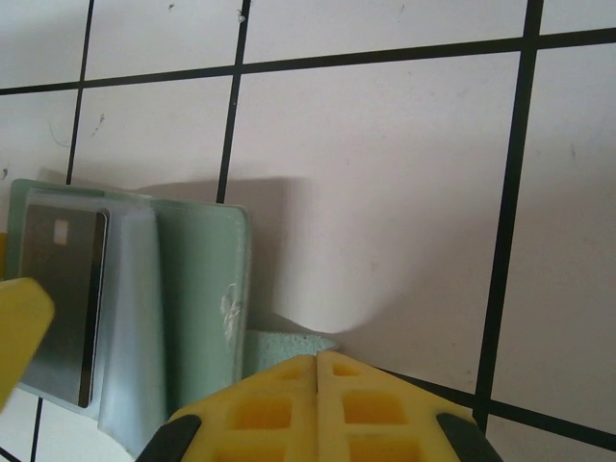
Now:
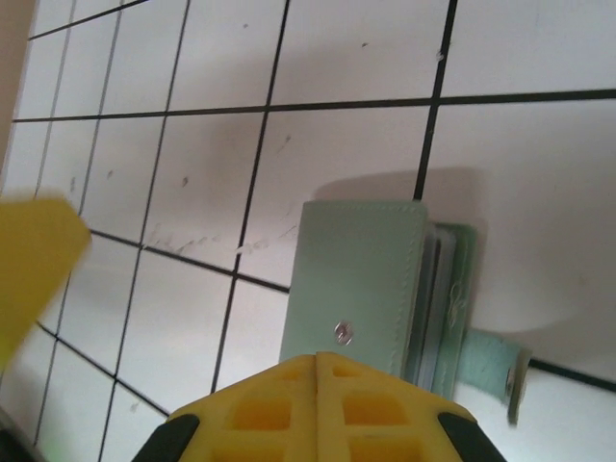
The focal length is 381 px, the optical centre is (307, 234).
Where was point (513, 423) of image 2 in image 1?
hidden
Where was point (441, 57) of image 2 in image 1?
[242, 18]
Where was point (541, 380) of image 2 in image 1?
hidden
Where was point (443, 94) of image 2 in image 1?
[245, 61]
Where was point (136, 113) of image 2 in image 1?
out of view
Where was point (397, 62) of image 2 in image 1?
[202, 25]
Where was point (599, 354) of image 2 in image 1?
[386, 346]
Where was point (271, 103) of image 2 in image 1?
[85, 76]
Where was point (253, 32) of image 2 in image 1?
out of view
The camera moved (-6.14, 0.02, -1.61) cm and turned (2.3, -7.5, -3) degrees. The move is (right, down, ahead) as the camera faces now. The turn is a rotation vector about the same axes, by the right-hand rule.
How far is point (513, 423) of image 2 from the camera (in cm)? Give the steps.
Same point in image 1: hidden, so can't triangulate
Estimated depth: about 13.9 cm
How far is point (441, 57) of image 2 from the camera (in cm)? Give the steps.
Same point in image 1: (242, 18)
Lens distortion: small
Without the rotation = (242, 18) rotated by (-2.3, 7.5, 3) degrees = (304, 38)
Shift in x = 304 - 441 = -137 px
Pixels from centre = 304 - 307 = -3 px
Depth = (focal length * move right - pixels from centre * move ahead) / shift = (381 * (-6.14) - (-3) * (-1.61)) / (-137) = (-2339.34 - 4.83) / (-137) = -2344.17 / (-137) = 17.1 cm
